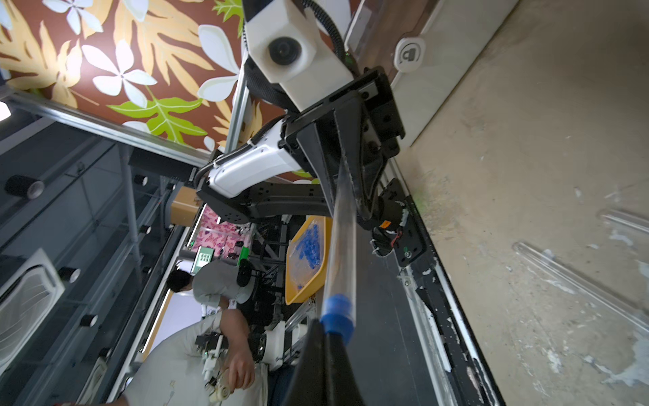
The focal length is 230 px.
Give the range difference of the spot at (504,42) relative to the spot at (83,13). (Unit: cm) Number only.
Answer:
-9
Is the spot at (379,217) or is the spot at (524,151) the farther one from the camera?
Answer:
spot at (379,217)
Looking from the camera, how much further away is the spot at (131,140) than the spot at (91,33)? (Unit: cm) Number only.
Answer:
14
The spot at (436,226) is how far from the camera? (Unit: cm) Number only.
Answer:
42
